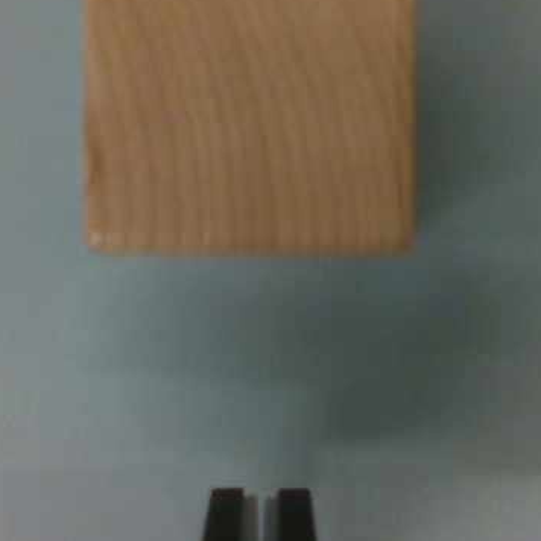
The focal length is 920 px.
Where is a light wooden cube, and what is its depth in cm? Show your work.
Location: (249, 87)
Edges: (85, 86), (414, 86)
Apparent size = 414 - 85 = 329 px
Actual size ~ 4.3 cm
Depth = focal length * actual size / apparent size = 920 * 4.3 / 329 = 12.0 cm
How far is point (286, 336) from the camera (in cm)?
16.5
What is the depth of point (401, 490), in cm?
16.4
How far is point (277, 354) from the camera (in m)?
0.165
